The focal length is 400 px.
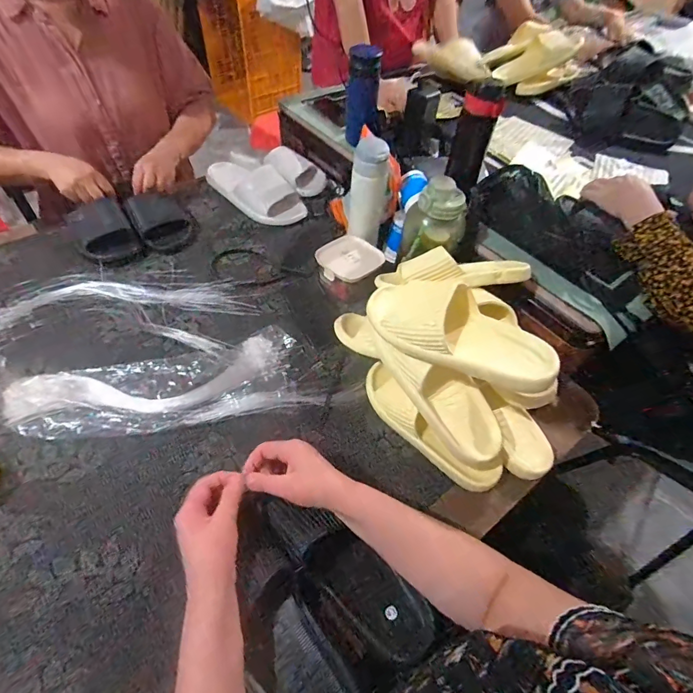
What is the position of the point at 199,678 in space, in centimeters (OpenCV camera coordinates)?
(-13.2, 29.8, 35.8)

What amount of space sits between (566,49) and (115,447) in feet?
4.878

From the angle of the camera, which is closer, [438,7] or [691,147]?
[691,147]

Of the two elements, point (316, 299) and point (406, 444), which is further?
point (316, 299)

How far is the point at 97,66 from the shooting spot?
0.817m

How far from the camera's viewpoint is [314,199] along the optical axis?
3.161 ft

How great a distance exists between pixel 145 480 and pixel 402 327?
39.7 centimetres

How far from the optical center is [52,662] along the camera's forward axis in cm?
40.9

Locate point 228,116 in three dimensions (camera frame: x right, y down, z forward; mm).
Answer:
(-668, -1298, 2252)

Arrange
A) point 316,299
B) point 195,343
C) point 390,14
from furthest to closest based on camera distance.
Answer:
point 390,14
point 316,299
point 195,343

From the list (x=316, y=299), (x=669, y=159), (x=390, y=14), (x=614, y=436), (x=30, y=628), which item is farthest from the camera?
(x=390, y=14)

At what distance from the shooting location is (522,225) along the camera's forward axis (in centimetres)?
72.9

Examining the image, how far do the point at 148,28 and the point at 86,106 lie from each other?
0.698 ft

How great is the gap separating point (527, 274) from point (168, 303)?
62.1 cm

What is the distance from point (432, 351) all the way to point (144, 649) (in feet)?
1.511

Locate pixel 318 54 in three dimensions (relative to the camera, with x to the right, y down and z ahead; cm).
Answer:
(-8.3, -87.6, 119.7)

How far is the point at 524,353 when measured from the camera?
0.497m

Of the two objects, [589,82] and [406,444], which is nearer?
[406,444]

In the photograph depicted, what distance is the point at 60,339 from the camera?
65.1 centimetres

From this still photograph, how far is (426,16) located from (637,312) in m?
1.054

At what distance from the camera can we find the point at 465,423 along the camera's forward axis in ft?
1.752

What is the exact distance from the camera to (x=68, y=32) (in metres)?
0.761

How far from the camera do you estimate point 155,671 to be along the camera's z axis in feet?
1.377
